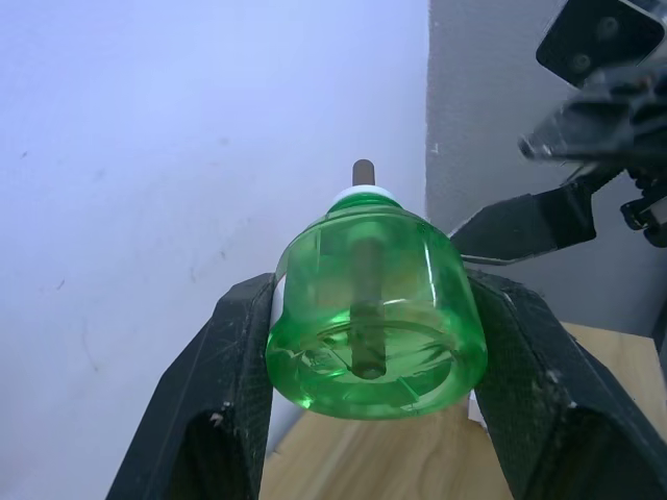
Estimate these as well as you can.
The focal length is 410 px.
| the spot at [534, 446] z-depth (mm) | 64 |
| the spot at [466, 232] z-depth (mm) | 153 |
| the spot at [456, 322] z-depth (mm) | 71 |
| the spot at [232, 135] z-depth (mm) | 350 |
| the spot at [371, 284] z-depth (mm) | 73 |
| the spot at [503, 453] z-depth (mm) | 74 |
